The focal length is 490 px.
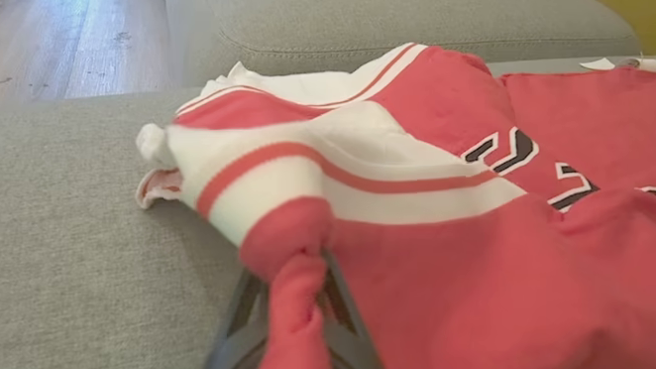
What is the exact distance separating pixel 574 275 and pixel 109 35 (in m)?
1.517

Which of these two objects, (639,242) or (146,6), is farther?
(146,6)

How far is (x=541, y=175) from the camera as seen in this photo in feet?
0.679

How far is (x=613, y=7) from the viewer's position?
0.735m

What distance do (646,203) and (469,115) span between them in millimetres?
83

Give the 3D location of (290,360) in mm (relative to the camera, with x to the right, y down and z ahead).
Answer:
(-5, 26, 70)

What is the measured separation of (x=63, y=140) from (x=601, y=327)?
0.821 feet

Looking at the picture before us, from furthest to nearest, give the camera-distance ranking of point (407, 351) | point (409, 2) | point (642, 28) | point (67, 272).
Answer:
point (642, 28) → point (409, 2) → point (67, 272) → point (407, 351)

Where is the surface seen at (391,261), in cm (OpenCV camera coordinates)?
(1.7, 2.1, 13.0)

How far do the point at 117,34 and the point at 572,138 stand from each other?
4.710ft

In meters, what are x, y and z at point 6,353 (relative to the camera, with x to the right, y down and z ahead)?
(-0.099, 0.052, 0.137)

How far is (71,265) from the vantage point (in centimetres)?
16.9

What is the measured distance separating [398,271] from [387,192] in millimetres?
22

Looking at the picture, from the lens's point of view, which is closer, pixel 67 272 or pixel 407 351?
pixel 407 351

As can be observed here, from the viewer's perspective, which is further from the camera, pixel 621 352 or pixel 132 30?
pixel 132 30

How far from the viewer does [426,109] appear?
9.90 inches

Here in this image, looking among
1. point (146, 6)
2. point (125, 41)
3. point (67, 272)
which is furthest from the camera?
point (146, 6)

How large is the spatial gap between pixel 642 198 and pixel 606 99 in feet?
0.477

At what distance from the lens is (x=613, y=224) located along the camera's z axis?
0.600 ft

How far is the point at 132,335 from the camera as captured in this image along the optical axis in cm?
14.7

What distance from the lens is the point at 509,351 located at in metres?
0.124

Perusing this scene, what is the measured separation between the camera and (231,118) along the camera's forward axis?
8.77 inches

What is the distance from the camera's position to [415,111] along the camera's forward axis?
25.2cm
